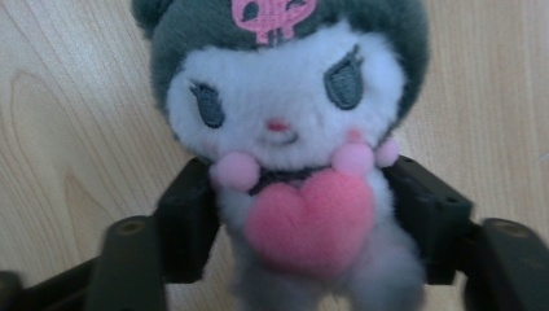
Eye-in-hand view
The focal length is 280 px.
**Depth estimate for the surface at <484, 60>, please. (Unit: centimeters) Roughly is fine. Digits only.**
11

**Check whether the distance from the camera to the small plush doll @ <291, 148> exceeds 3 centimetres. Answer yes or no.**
yes

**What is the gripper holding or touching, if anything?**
The gripper's black jaws are on either side of a plush toy and appear to be gripping it.

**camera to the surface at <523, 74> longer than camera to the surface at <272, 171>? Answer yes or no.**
yes

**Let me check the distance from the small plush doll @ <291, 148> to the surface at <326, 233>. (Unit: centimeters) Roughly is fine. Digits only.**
2

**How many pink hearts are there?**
One pink heart.

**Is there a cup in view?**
No, there is no cup in view.

